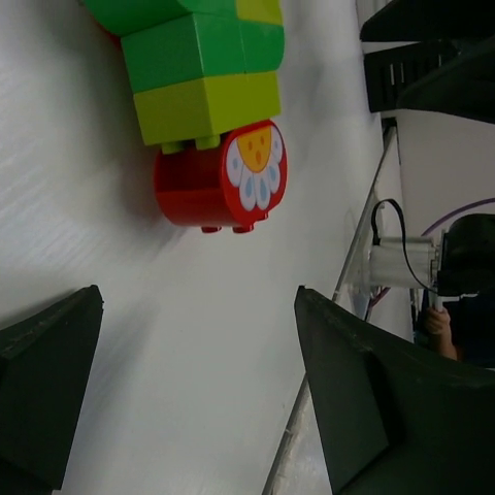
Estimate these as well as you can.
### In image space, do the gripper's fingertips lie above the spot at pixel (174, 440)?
Yes.

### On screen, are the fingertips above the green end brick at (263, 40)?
No.

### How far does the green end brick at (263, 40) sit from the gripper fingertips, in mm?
Approximately 111 mm.

